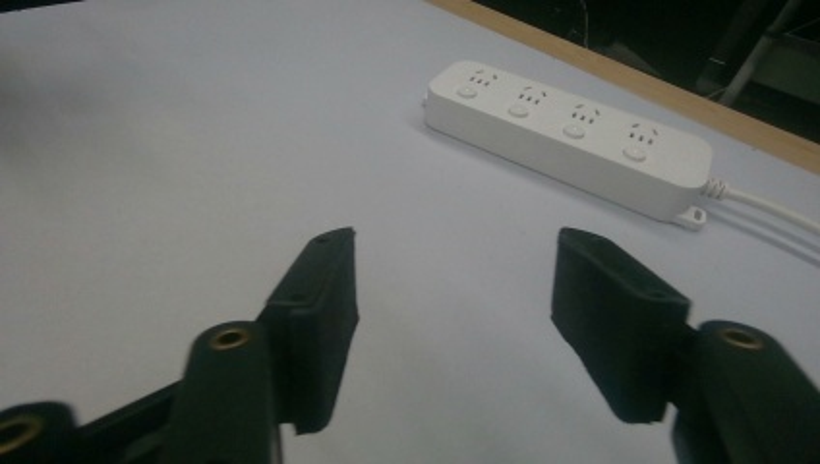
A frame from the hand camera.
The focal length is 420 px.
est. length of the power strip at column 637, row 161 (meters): 0.192
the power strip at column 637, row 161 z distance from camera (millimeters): 272
